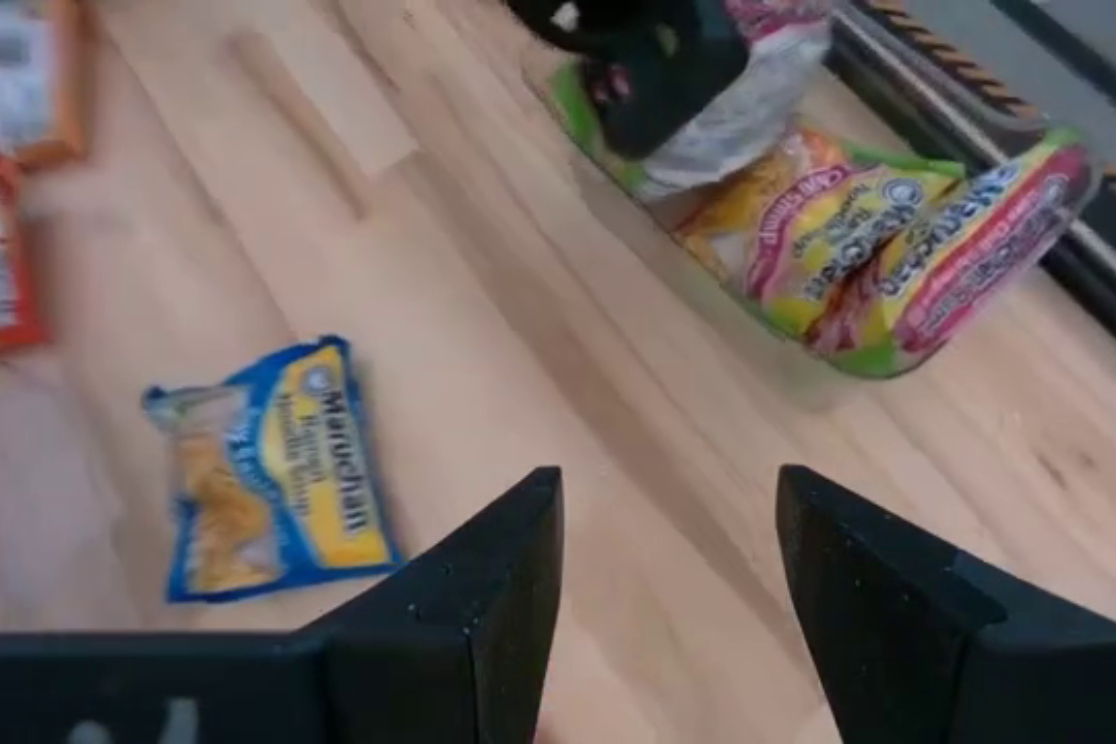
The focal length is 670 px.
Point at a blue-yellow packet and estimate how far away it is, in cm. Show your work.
Position in the image: (277, 497)
Edge pixels: (245, 371), (286, 588)
Apparent span = sqrt((286 - 245)^2 + (588 - 371)^2) = 221 px
Physical span: about 12.2 cm
Distance = focal length * physical span / apparent span = 670 * 12.2 / 221 = 37.0 cm
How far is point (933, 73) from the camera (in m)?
0.416
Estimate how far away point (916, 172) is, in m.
0.364
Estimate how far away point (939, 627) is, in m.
0.063
